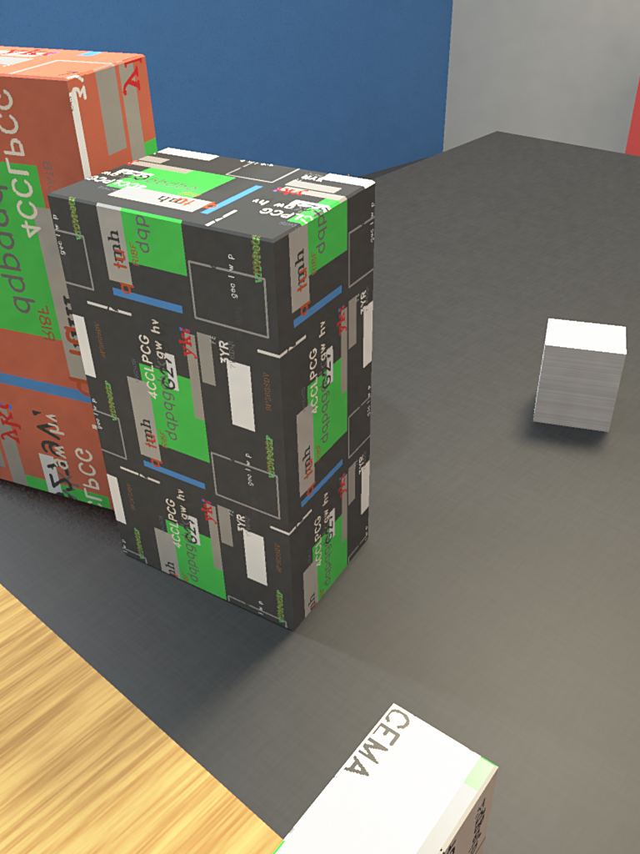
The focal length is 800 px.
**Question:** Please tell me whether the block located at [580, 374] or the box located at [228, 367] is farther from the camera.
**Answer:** block

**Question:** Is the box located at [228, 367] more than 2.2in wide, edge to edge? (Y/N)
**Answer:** Y.

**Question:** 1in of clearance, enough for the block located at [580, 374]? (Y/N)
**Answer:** N.

